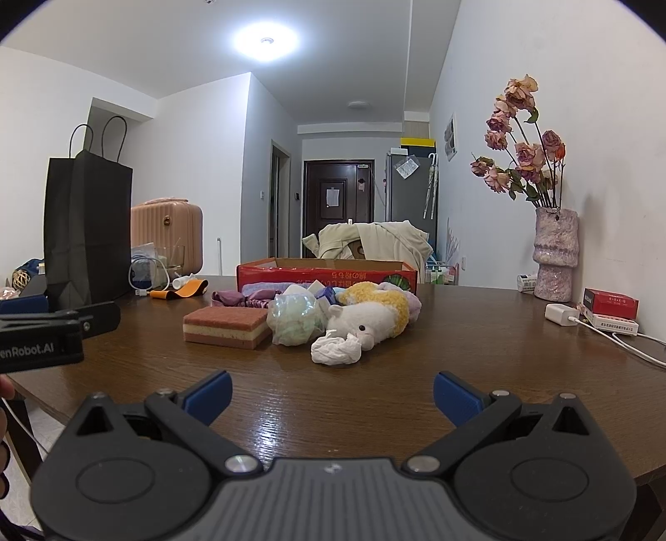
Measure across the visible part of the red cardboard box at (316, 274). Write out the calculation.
Physical size ≈ 32.6 cm
Edge pixels: (236, 274), (416, 275)
Size in the image = √((416 − 236)² + (275 − 274)²) = 180 px
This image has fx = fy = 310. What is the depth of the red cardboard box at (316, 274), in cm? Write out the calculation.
Distance from the camera = focal length × physical size / size in the image = 310 × 32.6 / 180 = 56.1 cm
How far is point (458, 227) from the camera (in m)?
2.140
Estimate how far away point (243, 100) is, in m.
2.687
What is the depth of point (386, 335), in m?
0.362
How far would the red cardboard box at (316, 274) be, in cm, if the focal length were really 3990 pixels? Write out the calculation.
Distance from the camera = focal length × physical size / size in the image = 3990 × 32.6 / 180 = 722.6 cm
